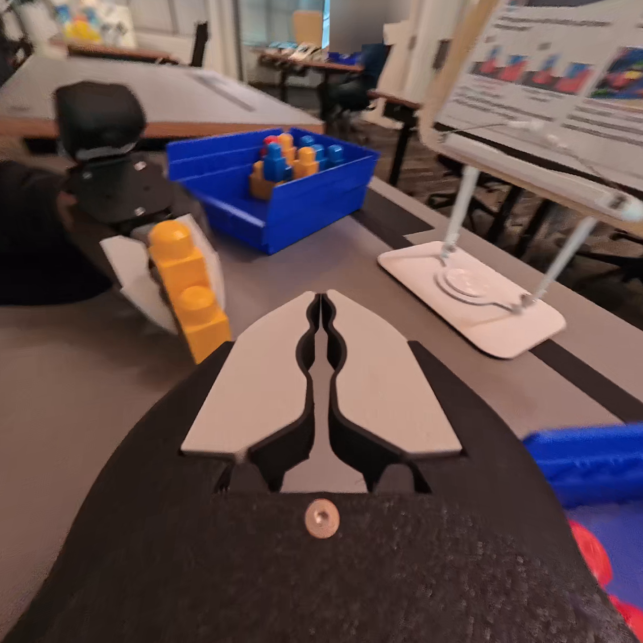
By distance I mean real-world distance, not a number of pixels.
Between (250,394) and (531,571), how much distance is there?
0.062 m

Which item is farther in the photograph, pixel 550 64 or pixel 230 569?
pixel 550 64

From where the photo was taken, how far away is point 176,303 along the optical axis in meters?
0.218

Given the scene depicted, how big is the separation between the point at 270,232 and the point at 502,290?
0.334 metres

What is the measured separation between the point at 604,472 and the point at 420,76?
5.799 meters

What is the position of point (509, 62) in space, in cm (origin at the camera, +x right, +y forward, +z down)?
(19.7, 29.8, -27.2)

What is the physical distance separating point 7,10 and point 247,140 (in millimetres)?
4476

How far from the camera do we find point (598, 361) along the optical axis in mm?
341

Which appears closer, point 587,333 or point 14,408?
point 14,408

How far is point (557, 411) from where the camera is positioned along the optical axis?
284 mm

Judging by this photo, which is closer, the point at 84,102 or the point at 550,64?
the point at 84,102

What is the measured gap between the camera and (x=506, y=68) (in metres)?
0.301

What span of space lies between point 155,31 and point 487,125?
22.997ft

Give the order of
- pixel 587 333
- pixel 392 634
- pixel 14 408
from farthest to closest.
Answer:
pixel 587 333 > pixel 14 408 > pixel 392 634

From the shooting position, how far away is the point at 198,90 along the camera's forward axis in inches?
39.83

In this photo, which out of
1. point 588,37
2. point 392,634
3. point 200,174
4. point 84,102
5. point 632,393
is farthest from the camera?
point 200,174

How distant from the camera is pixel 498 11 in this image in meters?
0.304

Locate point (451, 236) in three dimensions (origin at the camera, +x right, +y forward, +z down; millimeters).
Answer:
(196, 439, -130)

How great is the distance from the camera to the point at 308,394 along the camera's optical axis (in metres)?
0.077

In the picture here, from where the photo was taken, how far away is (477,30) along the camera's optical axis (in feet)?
1.055

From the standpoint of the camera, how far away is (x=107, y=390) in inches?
9.64

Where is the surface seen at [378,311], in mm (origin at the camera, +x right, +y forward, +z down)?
(70, 359, -13)

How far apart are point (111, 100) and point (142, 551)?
9.01 inches
